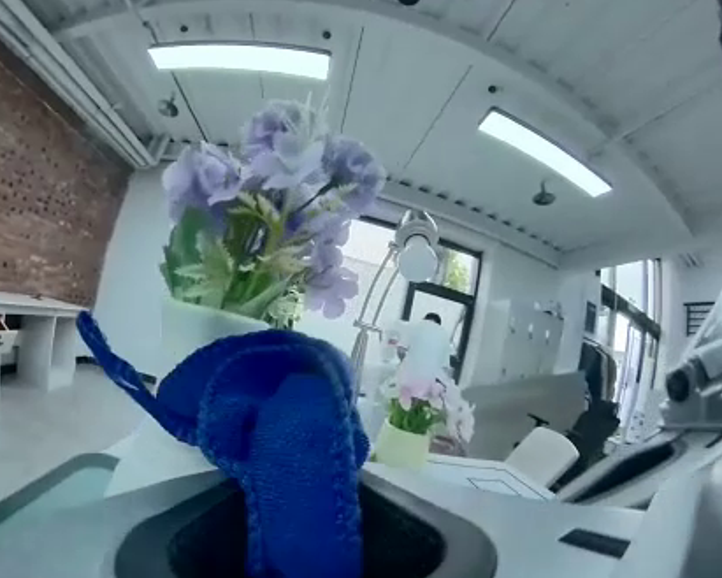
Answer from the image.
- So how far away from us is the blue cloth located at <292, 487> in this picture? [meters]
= 0.06
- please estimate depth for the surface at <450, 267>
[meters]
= 3.52
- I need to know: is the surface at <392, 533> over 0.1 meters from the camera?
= no
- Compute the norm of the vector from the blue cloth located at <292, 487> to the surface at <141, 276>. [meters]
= 3.35
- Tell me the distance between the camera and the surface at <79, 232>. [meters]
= 1.80
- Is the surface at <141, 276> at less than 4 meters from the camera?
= yes
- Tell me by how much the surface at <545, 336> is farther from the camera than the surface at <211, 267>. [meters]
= 2.83
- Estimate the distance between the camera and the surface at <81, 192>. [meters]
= 1.73
